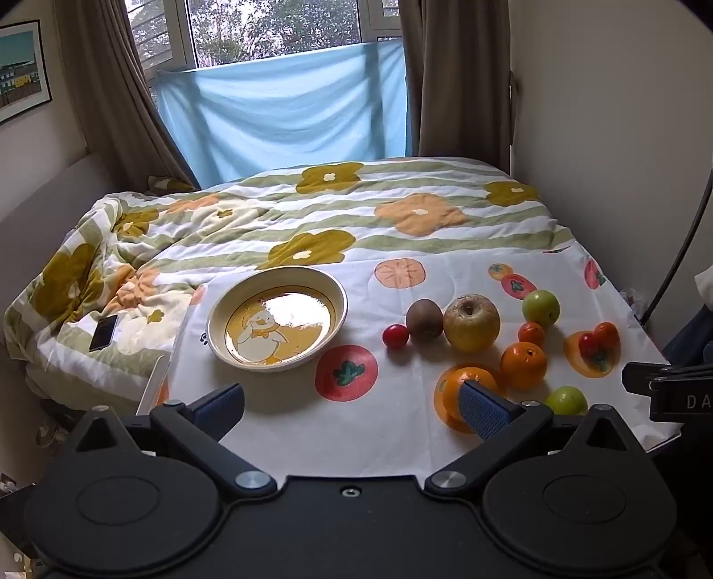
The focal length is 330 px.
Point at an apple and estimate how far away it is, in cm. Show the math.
Pixel: (471, 320)
Edges: (462, 296), (480, 350)
Size in the image = sqrt((480 - 462)^2 + (350 - 296)^2) = 57 px
True size ≈ 6.9 cm
Distance from the camera = focal length * true size / size in the image = 330 * 6.9 / 57 = 39.9 cm
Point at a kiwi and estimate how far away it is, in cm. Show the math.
Pixel: (424, 316)
Edges: (416, 301), (432, 340)
Size in the image = sqrt((432 - 416)^2 + (340 - 301)^2) = 42 px
True size ≈ 5.5 cm
Distance from the camera = focal length * true size / size in the image = 330 * 5.5 / 42 = 43.2 cm
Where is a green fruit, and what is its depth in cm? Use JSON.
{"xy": [540, 306], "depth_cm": 39.1}
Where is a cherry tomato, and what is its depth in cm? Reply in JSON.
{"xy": [395, 336], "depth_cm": 40.9}
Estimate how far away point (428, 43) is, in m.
1.082
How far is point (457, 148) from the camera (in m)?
1.470
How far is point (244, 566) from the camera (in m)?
0.037
